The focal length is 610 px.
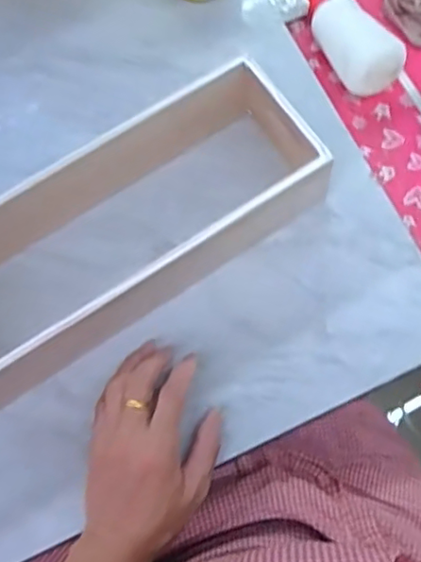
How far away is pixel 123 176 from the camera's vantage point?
549mm

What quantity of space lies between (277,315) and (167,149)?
7.11 inches

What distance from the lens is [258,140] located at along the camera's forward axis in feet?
1.889

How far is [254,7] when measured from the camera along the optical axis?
631 millimetres

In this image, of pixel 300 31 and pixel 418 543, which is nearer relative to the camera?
pixel 418 543

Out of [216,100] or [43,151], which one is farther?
[43,151]

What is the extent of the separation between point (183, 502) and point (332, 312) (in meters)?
0.191

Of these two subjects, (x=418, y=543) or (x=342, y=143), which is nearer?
(x=418, y=543)

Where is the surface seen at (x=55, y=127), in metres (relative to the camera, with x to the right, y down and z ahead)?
(-0.165, -0.164, 0.644)

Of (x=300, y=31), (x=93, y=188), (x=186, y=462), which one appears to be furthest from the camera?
(x=300, y=31)

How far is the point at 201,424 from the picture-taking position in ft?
1.648

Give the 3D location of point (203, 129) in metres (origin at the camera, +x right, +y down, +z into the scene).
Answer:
(-0.006, -0.142, 0.557)

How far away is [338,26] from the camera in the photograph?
56.8 cm

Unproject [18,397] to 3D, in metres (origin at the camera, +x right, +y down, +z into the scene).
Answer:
(-0.164, 0.097, 0.546)

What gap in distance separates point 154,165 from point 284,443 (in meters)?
0.291

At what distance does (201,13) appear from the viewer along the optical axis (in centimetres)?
63.0

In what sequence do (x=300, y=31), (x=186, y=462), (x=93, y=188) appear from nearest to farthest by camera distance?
(x=186, y=462), (x=93, y=188), (x=300, y=31)

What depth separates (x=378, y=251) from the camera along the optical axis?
535 millimetres

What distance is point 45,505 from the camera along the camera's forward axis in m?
0.519

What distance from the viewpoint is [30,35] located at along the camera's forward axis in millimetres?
622

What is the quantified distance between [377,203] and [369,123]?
0.314 ft

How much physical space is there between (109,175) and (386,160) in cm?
26.4

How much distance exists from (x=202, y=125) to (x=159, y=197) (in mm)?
79
